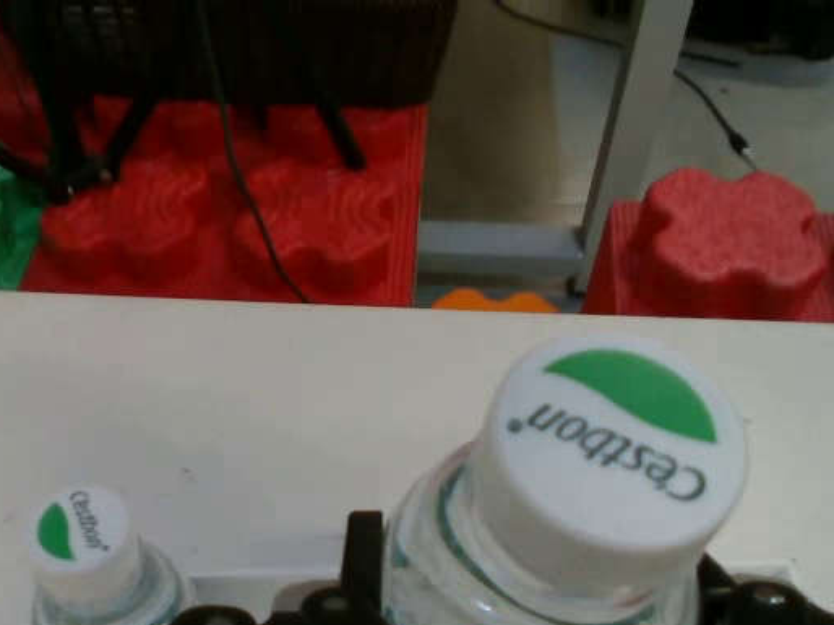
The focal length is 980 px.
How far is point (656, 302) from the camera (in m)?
0.724
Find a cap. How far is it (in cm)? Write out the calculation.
Position in the image: (85, 543)
Endpoints: (77, 488), (92, 604)
Apparent span = sqrt((92 - 77)^2 + (604 - 488)^2) = 117 px
Actual span: about 3.5 cm
Depth = focal length * actual span / apparent span = 980 * 3.5 / 117 = 29.3 cm
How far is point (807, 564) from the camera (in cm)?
49.0
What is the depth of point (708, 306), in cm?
69.9
